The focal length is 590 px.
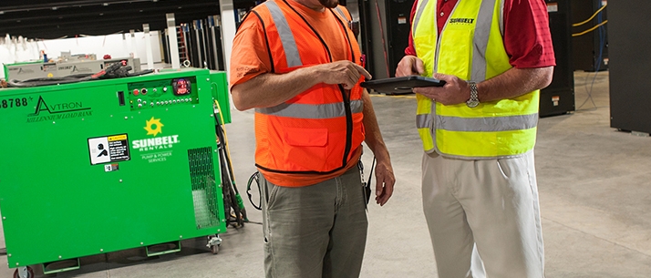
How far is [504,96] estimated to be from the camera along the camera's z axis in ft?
6.65

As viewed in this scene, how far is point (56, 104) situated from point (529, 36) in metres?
3.03

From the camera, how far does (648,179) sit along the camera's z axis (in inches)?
209

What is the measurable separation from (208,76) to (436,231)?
7.52 feet

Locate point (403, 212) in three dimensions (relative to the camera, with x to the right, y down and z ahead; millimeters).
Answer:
(621, 588, 4814)

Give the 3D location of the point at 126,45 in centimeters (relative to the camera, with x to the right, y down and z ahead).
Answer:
(-1132, -533, 3309)

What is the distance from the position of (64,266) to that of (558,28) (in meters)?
7.44

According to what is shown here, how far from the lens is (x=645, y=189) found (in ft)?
16.5

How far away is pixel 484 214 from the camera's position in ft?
6.83

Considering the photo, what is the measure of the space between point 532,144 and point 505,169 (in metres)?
0.19

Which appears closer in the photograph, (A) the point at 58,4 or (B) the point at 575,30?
(A) the point at 58,4

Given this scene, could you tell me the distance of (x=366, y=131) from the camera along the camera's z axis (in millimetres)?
2280

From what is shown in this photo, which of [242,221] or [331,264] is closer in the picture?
[331,264]

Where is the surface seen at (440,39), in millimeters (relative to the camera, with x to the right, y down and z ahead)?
(416, -360, 2140)

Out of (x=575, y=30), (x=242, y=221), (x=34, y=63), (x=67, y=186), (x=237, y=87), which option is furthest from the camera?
(x=575, y=30)

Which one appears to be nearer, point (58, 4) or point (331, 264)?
point (331, 264)

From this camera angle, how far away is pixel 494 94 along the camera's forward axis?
202 cm

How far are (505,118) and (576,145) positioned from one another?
5.38 metres

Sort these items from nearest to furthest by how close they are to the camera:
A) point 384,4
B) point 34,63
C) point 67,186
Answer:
point 67,186 < point 34,63 < point 384,4

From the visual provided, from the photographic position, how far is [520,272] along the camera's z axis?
81.7 inches

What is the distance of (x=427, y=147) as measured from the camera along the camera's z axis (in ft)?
7.46

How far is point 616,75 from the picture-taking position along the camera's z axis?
7.36 meters

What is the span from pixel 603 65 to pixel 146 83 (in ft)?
45.3
